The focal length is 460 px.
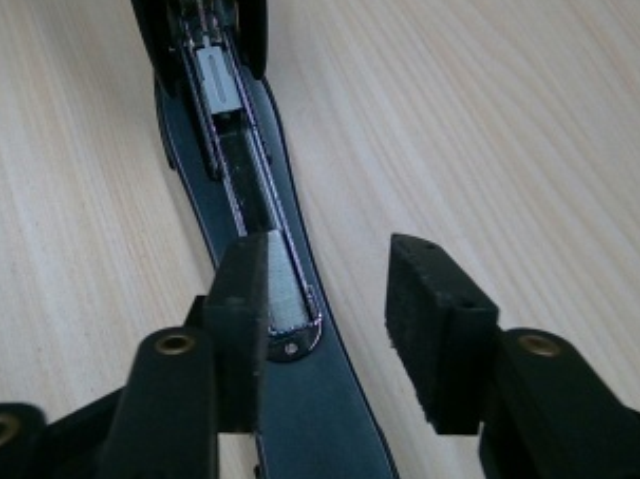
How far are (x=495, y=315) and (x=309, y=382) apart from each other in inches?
4.35

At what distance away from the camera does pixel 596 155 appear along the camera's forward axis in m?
0.242

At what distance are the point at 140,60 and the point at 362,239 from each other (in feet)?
0.452

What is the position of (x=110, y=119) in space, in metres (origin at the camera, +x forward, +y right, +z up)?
(0.207, -0.097, 0.056)

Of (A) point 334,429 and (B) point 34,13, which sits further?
(B) point 34,13

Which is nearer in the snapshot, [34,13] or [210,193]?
[210,193]

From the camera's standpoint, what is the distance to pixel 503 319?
20.8cm

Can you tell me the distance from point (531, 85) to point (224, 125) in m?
0.169

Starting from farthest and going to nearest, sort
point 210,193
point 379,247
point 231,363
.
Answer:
point 379,247 → point 210,193 → point 231,363

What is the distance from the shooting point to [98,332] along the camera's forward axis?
0.588 ft

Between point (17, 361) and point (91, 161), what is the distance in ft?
0.294

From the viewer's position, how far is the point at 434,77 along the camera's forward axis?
24.1cm

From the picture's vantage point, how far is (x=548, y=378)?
6.5 centimetres

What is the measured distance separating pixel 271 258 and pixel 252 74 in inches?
3.29

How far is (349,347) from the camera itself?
0.635 feet

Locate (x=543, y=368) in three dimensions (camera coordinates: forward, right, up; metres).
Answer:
(0.067, 0.032, -0.018)

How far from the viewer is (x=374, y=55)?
23.9cm

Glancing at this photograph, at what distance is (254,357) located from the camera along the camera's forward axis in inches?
2.92

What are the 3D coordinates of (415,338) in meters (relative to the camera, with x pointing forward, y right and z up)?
(0.086, 0.017, -0.018)

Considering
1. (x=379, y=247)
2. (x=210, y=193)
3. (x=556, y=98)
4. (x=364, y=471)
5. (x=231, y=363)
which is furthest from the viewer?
(x=556, y=98)

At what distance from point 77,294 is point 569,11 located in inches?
11.67

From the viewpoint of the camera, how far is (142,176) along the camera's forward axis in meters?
0.201

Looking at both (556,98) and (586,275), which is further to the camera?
(556,98)
